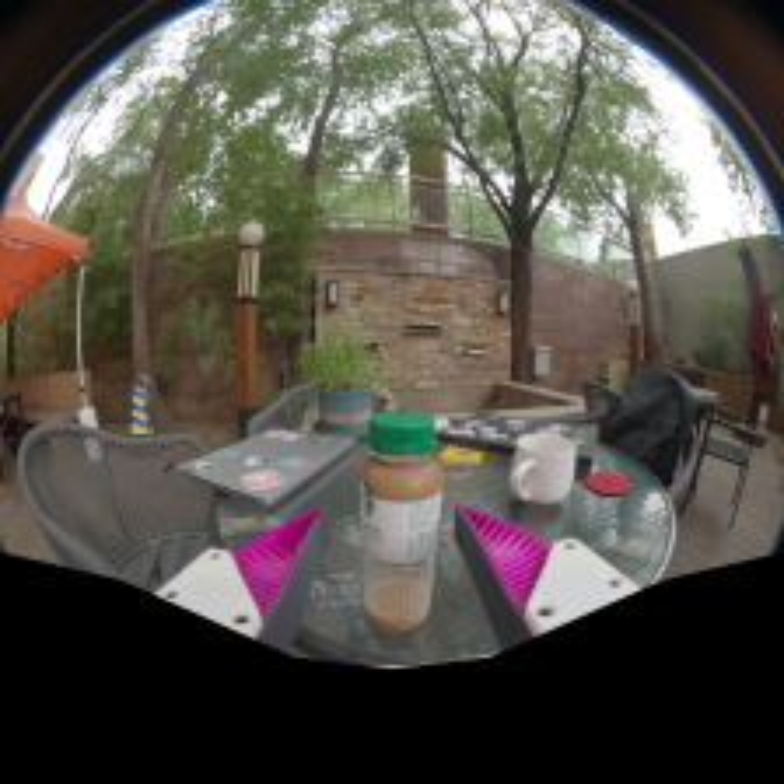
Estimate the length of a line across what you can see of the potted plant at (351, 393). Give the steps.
Physical size ≈ 27.9 cm
Edge pixels: (330, 323), (363, 434)
Size in pixels = √((363 − 330)² + (434 − 323)²) = 116 px
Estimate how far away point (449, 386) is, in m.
3.958
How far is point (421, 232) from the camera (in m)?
3.627
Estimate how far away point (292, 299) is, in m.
2.670
